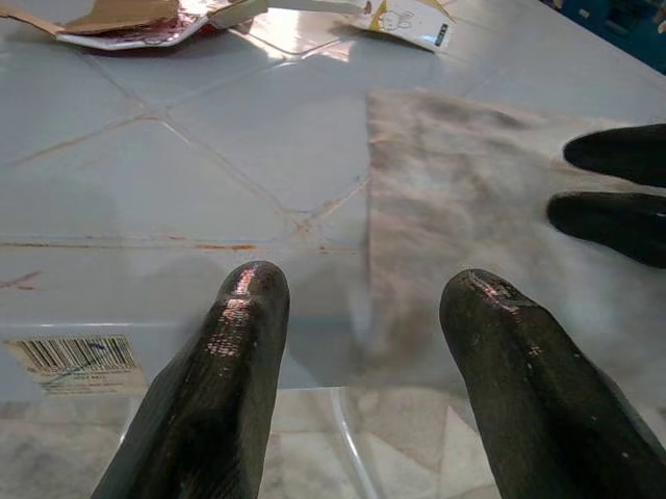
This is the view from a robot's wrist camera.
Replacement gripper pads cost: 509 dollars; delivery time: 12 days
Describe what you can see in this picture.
Black gripper fingers reach over a pale, tile-patterned surface with a stained whitish cloth or tissue on the right, opened packaging at the top and a barcode sticker on the front edge.
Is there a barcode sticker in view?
Yes, at the lower left.
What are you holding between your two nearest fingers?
Nothing visible.
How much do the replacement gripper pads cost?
The replacement gripper pads cost 509 dollars.
Is the spot at (459, 198) in front of the point at (620, 327), as seen from the camera? (yes/no)
no
